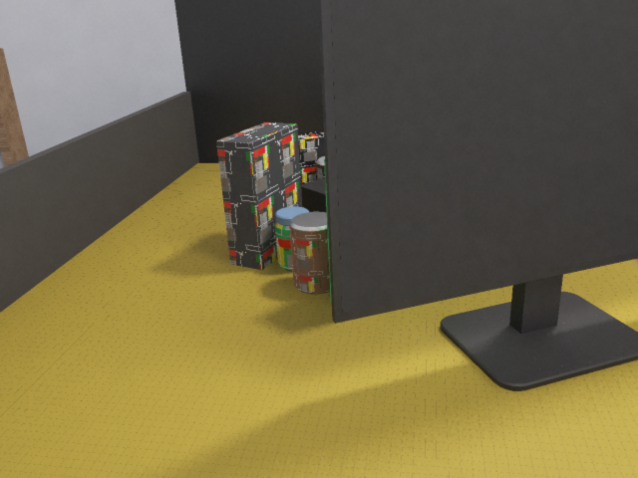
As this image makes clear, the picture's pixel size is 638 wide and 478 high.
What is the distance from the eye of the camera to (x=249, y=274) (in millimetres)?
987

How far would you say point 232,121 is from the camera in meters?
1.64

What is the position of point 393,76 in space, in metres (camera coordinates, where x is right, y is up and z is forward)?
(0.071, 0.157, 0.574)

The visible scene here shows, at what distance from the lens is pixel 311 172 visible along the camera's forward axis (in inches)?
49.39

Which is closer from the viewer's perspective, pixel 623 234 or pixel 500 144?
pixel 500 144

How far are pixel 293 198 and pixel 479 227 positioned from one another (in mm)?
457

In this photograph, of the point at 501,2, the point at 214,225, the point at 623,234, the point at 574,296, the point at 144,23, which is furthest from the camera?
the point at 144,23

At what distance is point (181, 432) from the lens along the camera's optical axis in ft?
2.08

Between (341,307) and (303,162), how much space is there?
63.9 cm

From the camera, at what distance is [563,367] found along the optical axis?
69.1cm

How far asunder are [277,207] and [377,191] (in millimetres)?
424

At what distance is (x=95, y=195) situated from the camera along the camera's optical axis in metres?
1.16

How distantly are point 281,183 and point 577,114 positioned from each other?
0.50m

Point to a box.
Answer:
(258,188)

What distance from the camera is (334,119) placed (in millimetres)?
570

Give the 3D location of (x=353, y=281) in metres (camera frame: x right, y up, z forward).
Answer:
(0.037, -0.046, 0.641)

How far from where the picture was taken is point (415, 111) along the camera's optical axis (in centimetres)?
59.4

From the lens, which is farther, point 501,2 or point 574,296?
point 574,296
